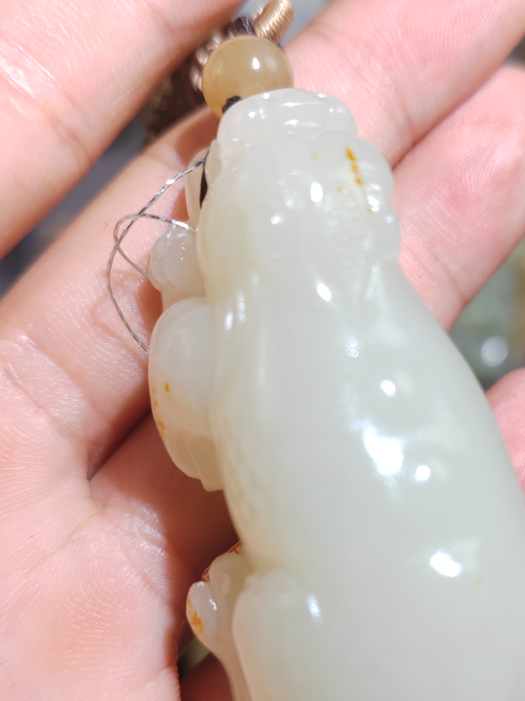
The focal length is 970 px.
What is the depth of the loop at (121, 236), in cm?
10.2
